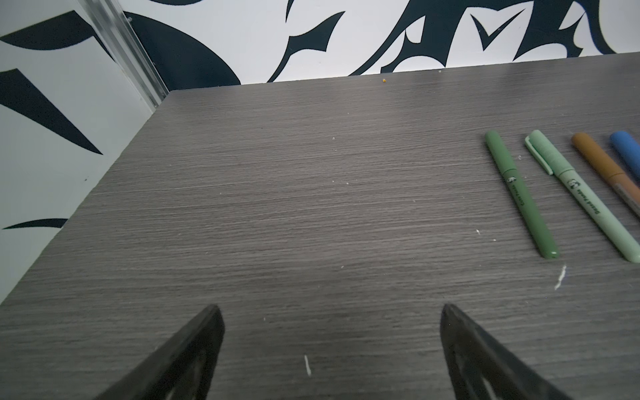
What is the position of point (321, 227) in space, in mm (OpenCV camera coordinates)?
(-6, 30, 202)

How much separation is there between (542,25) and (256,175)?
1.700 feet

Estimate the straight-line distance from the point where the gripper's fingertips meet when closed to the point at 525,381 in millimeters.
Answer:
64

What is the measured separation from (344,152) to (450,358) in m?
0.20

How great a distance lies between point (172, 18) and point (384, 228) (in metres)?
0.44

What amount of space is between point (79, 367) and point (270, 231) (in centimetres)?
14.5

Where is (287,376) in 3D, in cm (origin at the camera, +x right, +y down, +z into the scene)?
(-2.5, 10.7, 13.7)

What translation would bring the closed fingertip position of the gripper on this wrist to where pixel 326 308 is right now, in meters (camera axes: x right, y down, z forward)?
(0.000, 0.027, 0.065)

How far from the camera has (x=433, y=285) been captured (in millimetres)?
164

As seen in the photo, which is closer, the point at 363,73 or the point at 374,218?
the point at 374,218

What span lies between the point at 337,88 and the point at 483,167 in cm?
23.6

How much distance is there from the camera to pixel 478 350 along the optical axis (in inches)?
2.88

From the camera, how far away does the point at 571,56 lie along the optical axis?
40.8 centimetres

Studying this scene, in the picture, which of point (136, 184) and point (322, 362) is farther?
point (136, 184)

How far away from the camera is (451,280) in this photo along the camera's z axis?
165mm

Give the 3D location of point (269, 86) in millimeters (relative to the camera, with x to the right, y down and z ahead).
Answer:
(-101, -166, 380)

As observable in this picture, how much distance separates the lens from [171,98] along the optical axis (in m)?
0.38

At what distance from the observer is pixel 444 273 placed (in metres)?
0.17

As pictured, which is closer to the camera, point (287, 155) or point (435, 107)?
point (287, 155)

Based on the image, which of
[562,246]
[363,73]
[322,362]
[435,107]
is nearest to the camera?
[322,362]

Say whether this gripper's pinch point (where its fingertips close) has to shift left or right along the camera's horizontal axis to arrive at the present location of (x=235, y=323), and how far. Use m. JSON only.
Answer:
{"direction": "left", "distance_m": 0.065}

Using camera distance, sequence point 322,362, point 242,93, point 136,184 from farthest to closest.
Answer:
1. point 242,93
2. point 136,184
3. point 322,362

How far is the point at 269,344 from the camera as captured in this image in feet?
0.49

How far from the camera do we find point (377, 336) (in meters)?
0.15

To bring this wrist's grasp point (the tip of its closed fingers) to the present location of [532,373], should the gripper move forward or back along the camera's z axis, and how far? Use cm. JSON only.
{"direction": "back", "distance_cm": 3.1}

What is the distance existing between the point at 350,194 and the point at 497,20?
397mm

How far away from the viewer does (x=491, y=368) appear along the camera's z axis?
6.7cm
